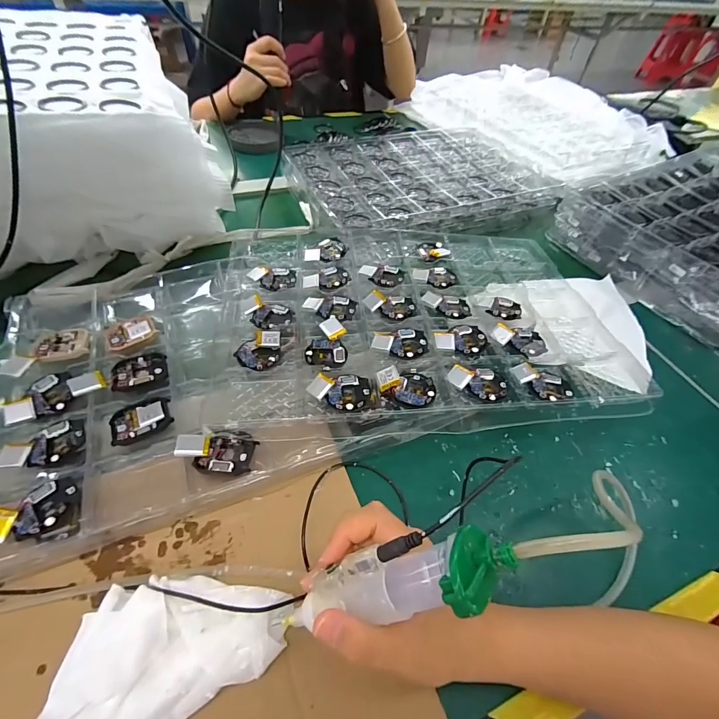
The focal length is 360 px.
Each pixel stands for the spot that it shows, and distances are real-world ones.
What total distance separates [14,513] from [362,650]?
0.912 ft

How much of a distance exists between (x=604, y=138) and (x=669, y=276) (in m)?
0.543

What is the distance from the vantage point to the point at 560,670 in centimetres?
22.9

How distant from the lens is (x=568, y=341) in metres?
0.427

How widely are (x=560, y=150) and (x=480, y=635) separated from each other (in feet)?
2.706

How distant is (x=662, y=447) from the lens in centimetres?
38.1

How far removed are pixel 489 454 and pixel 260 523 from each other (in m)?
0.227

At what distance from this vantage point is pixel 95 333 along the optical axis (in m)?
0.393

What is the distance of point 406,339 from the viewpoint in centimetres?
39.2

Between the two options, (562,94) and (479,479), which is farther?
(562,94)

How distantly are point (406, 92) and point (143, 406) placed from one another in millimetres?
984

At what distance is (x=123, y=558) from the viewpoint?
27.9 cm

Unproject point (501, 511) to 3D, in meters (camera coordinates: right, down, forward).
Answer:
(0.129, 0.139, 0.329)

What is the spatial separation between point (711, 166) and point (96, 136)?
99.4 cm

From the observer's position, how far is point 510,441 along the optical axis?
0.373 m

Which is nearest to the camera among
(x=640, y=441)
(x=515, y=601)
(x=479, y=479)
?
(x=515, y=601)

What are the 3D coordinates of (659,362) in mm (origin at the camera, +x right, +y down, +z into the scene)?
(379, 3, 455)

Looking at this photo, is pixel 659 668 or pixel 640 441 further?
pixel 640 441

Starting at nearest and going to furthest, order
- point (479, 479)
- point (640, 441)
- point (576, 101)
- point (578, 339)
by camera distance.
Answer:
point (479, 479), point (640, 441), point (578, 339), point (576, 101)

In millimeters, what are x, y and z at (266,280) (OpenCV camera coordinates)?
(-114, -96, 438)

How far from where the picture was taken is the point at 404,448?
36.1 cm

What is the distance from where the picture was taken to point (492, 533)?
0.315 meters
